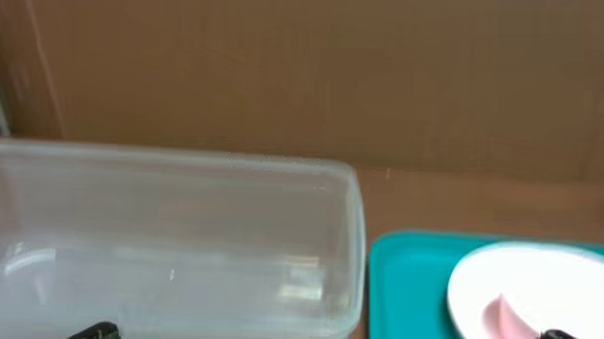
**Question:** Which is further off, point (x=500, y=95) or point (x=362, y=275)? Reply in plain English.
**Answer:** The more distant is point (x=500, y=95).

**Question:** Which is further off, point (x=45, y=95) or point (x=571, y=34)? Reply in plain English.
**Answer:** The more distant is point (x=45, y=95).

**Question:** Which is further off, point (x=547, y=321) or point (x=293, y=77)? Reply in plain English.
**Answer:** The more distant is point (x=293, y=77).

**Question:** How far does the camera sit from point (x=540, y=189)? In centimeters, please. Reply in plain English.
**Answer:** Approximately 57.5 centimetres.

